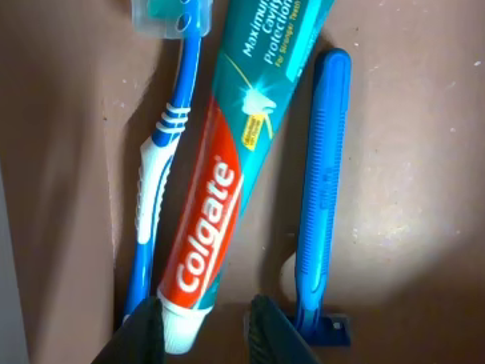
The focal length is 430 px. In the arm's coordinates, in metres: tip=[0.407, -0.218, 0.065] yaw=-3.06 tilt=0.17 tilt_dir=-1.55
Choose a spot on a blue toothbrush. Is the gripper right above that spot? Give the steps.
Blue toothbrush: pixel (163, 154)
Going straight down, the gripper lands at: (206, 222)
Offset right in the image ≈ -0.015 m
Offset up in the image ≈ 0.021 m
Image right, in the arm's axes = (cos(yaw), sin(yaw)) = (cos(-3.06), sin(-3.06)) = (-0.997, -0.082)
Image up, in the arm's axes = (-sin(yaw), cos(yaw)) = (0.082, -0.997)
Move = offset right * image right + offset up * image up = -0.015 * (-0.997, -0.082) + 0.021 * (0.082, -0.997) = (0.017, -0.020) m
Goal = tip + move = (0.407, -0.218) + (0.017, -0.020) = (0.424, -0.238) m
Length of the move = sqrt(0.017^2 + (-0.020)^2) = 0.026 m
Lined up (within 0.02 m)? 0.026 >= 0.02, so no
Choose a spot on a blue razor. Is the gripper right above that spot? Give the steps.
Blue razor: pixel (324, 179)
Going straight down, the gripper lands at: (206, 222)
Offset right in the image ≈ 0.039 m
Offset up in the image ≈ 0.014 m
Image right, in the arm's axes = (cos(yaw), sin(yaw)) = (cos(-3.06), sin(-3.06)) = (-0.997, -0.082)
Image up, in the arm's axes = (-sin(yaw), cos(yaw)) = (0.082, -0.997)
Move = offset right * image right + offset up * image up = 0.039 * (-0.997, -0.082) + 0.014 * (0.082, -0.997) = (-0.038, -0.017) m
Goal = tip + move = (0.407, -0.218) + (-0.038, -0.017) = (0.369, -0.235) m
Length of the move = sqrt((-0.038)^2 + (-0.017)^2) = 0.042 m
Lined up (within 0.02 m)? 0.042 >= 0.02, so no
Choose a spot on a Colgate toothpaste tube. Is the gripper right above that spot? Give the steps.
Colgate toothpaste tube: pixel (241, 125)
Going straight down, the gripper lands at: (206, 222)
Offset right in the image ≈ 0.011 m
Offset up in the image ≈ 0.033 m
Image right, in the arm's axes = (cos(yaw), sin(yaw)) = (cos(-3.06), sin(-3.06)) = (-0.997, -0.082)
Image up, in the arm's axes = (-sin(yaw), cos(yaw)) = (0.082, -0.997)
Move = offset right * image right + offset up * image up = 0.011 * (-0.997, -0.082) + 0.033 * (0.082, -0.997) = (-0.008, -0.034) m
Goal = tip + move = (0.407, -0.218) + (-0.008, -0.034) = (0.399, -0.252) m
Length of the move = sqrt((-0.008)^2 + (-0.034)^2) = 0.035 m
Lined up (within 0.02 m)? 0.035 >= 0.02, so no
